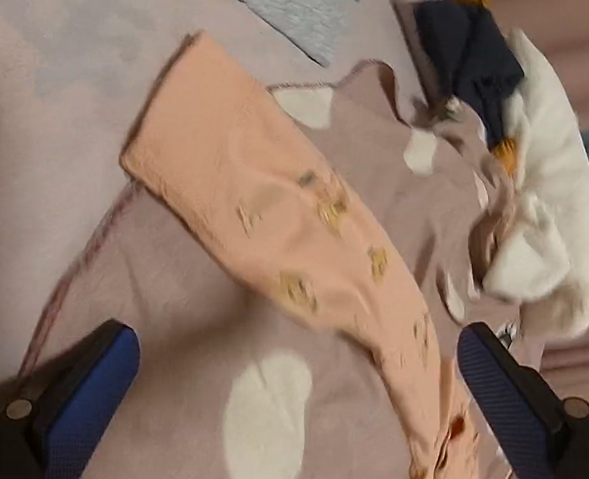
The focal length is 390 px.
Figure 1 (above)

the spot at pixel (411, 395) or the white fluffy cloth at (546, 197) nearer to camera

spot at pixel (411, 395)

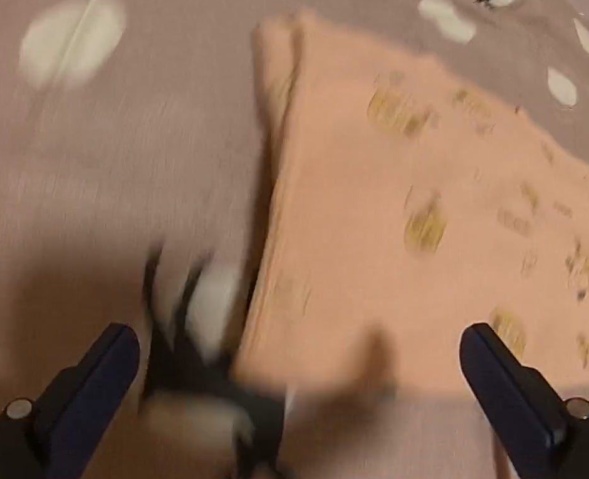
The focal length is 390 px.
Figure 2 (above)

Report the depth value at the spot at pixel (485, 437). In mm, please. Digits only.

159

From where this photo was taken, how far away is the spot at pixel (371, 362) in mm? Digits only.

154

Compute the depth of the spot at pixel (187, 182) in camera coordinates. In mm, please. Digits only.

157

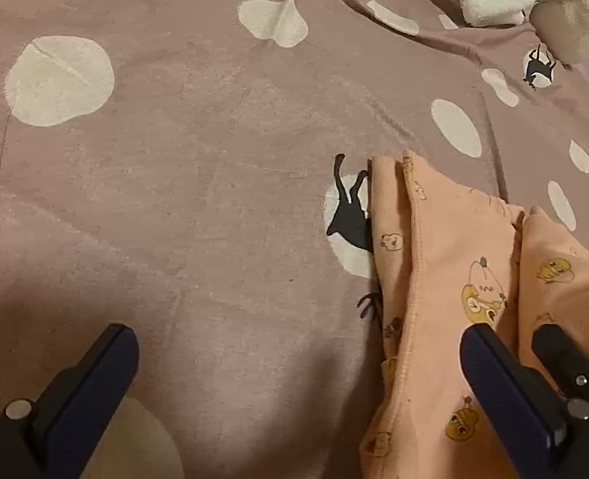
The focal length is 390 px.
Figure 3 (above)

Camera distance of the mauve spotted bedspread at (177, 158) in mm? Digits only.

180

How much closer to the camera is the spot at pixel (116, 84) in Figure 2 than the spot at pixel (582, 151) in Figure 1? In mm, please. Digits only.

414

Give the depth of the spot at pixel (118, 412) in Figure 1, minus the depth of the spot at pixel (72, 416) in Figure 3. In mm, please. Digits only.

36

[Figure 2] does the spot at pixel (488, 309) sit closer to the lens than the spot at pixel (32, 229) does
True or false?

False

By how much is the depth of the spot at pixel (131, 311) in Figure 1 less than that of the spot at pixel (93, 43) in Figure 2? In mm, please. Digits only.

42

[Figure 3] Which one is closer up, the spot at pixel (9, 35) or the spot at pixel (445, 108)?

spot at pixel (9, 35)

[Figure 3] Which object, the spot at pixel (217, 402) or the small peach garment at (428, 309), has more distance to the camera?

small peach garment at (428, 309)

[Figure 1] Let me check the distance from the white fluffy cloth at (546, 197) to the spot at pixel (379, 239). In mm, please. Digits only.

470

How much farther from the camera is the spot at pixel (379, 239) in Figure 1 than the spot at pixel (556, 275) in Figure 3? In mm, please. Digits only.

90

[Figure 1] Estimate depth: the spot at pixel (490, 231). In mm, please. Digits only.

567

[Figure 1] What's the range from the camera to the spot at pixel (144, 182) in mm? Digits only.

127

